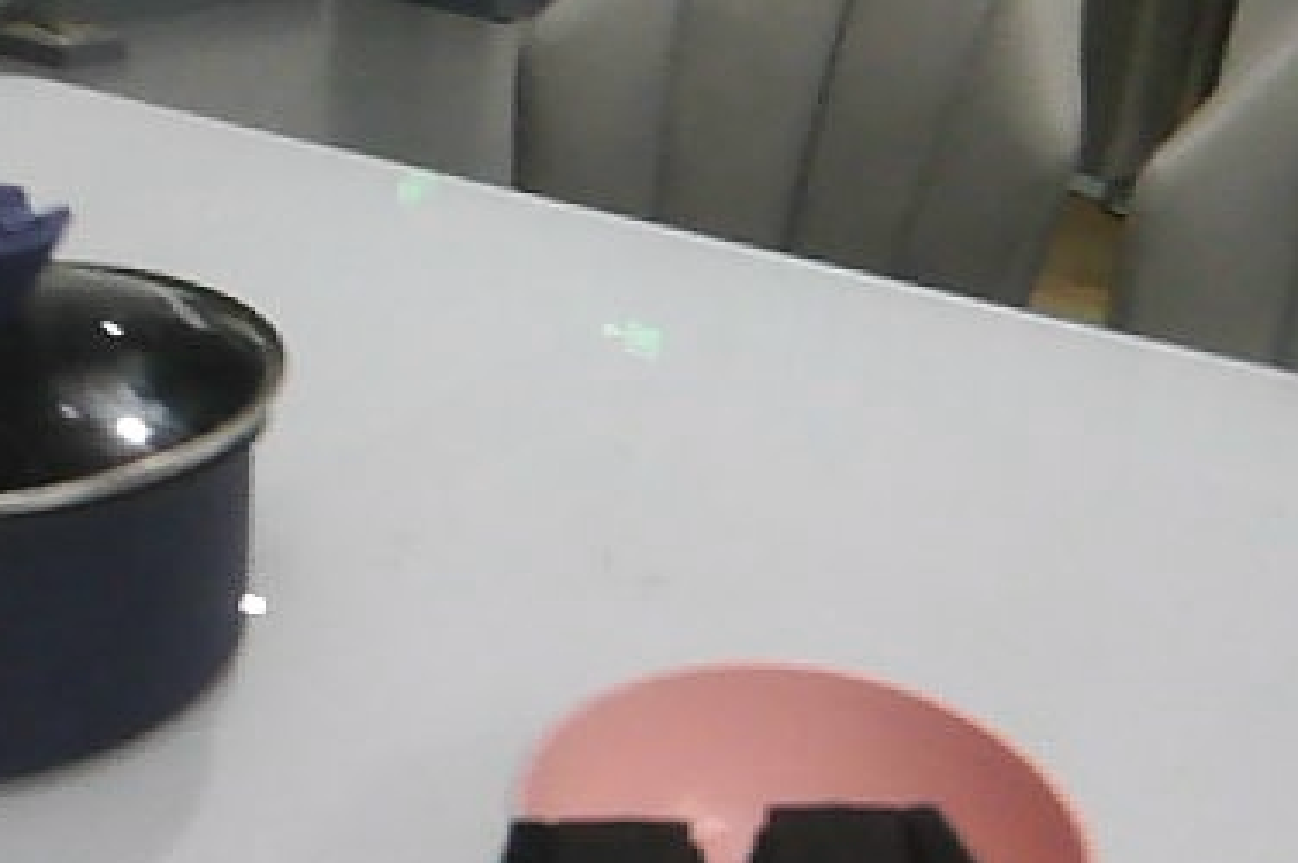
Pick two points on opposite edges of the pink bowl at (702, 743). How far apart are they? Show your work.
Real size ≈ 13.4 cm
Opposite edges: (523, 790), (1071, 813)
Size in the image = √((1071 - 523)² + (813 - 790)²) = 548 px
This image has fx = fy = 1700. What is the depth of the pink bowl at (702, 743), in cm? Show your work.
Depth = focal length × real size / size in the image = 1700 × 13.4 / 548 = 41.6 cm
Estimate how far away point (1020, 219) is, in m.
1.28
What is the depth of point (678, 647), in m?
0.57
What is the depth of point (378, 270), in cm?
87.9
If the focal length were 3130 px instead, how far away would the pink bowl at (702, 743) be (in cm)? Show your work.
Depth = focal length × real size / size in the image = 3130 × 13.4 / 548 = 76.5 cm
